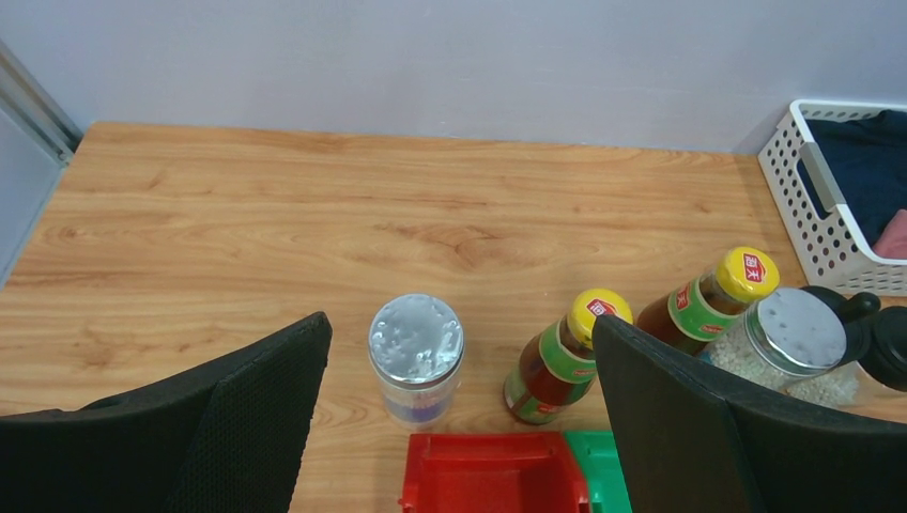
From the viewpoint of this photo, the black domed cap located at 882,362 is 32.3 centimeters away.
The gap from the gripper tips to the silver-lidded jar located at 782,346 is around 24.6 centimeters.
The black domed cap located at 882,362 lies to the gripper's right.
